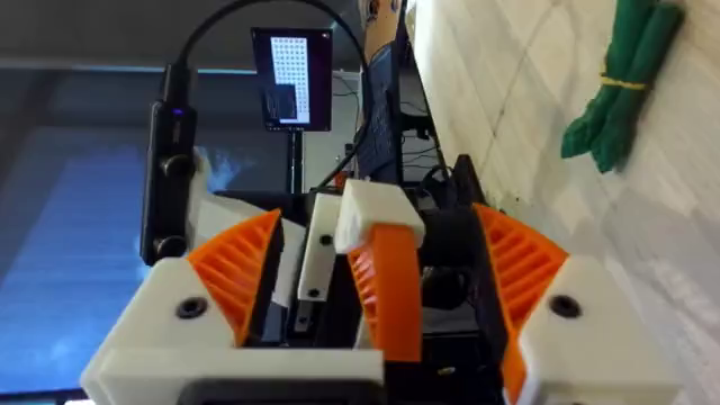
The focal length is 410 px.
What's farther from the viewpoint: the spot at (700, 131) or the white block at (377, 214)? the spot at (700, 131)
What's farther from the viewpoint: the orange wedge at (388, 294) or the spot at (43, 167)? the spot at (43, 167)
What's farther from the viewpoint: the spot at (20, 147) or the spot at (669, 126)? the spot at (20, 147)
What's farther from the viewpoint: the spot at (651, 205) or the spot at (114, 151)? the spot at (114, 151)
Calculate the distance from the orange wedge at (388, 294) to the white block at (377, 214). 0.032 metres
